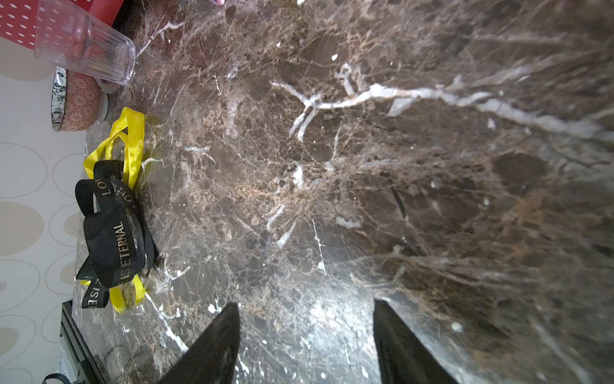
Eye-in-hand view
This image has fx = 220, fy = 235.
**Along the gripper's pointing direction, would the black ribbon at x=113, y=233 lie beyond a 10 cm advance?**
yes

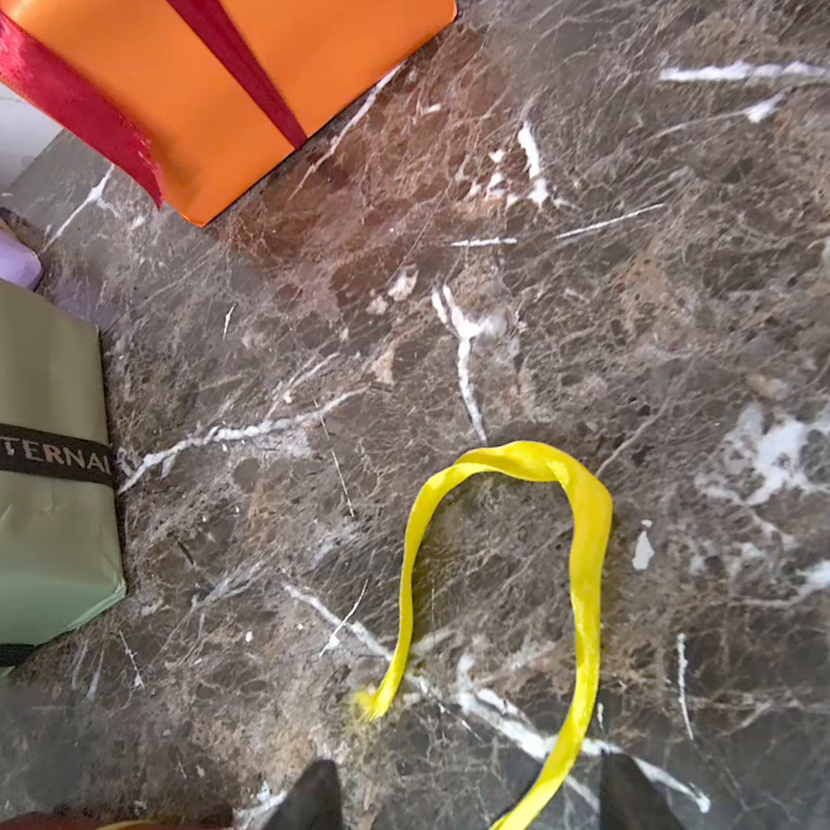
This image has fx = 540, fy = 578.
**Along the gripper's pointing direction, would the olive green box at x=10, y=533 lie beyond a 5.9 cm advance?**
yes

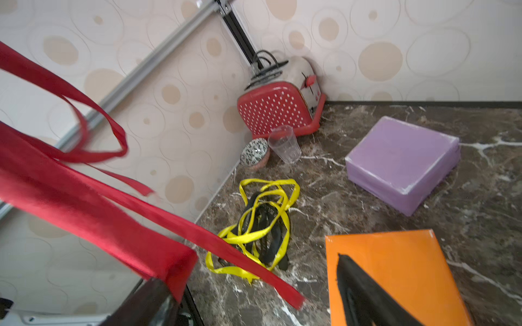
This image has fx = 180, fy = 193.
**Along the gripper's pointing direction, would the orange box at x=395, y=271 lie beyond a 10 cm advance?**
no

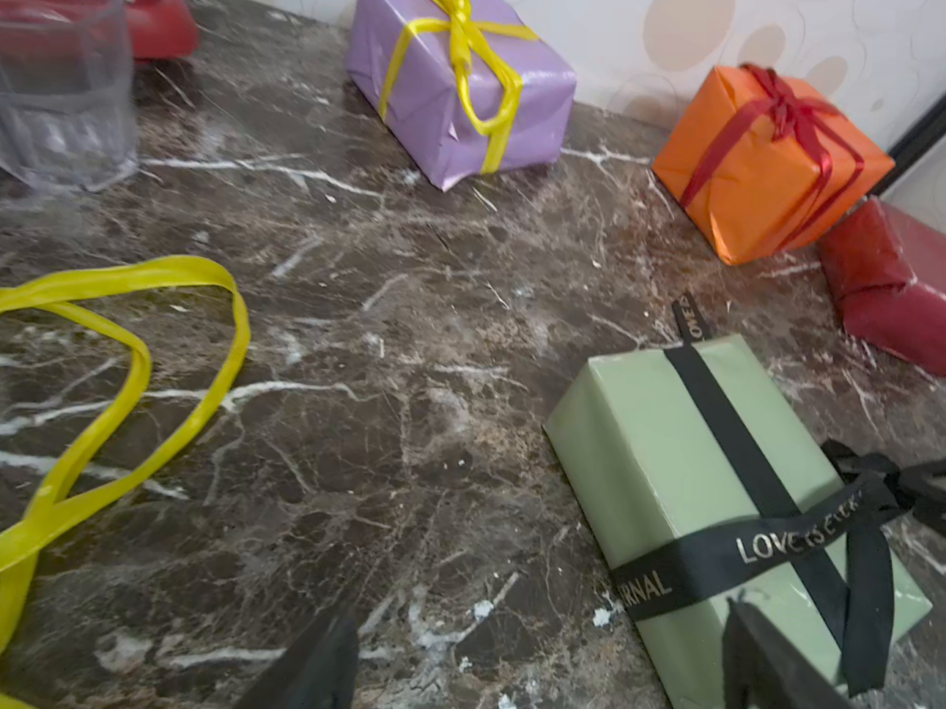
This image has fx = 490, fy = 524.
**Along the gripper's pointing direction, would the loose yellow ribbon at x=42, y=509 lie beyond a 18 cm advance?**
no

